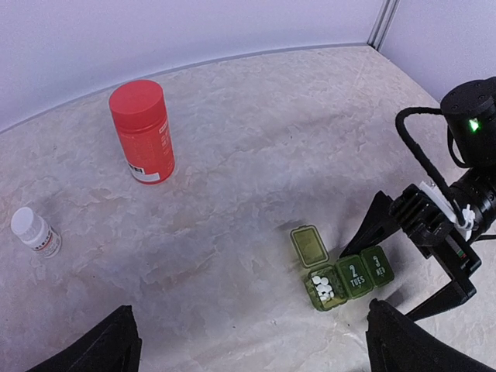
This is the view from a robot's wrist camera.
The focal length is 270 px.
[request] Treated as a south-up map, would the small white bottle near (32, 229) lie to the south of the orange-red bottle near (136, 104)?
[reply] no
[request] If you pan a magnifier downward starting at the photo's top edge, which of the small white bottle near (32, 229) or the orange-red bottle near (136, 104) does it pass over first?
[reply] the orange-red bottle
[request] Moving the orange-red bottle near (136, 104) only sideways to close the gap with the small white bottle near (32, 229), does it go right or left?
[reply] left
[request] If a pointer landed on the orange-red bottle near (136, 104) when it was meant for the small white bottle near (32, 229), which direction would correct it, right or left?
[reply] left
